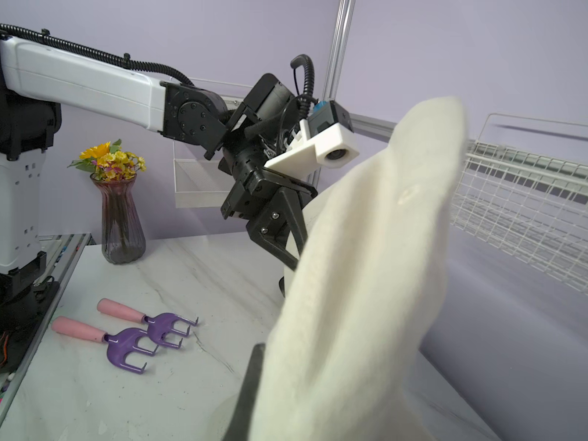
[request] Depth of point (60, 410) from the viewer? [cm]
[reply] 33.3 cm
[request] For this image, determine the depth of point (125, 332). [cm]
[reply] 44.4 cm
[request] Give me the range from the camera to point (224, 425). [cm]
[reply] 36.7 cm
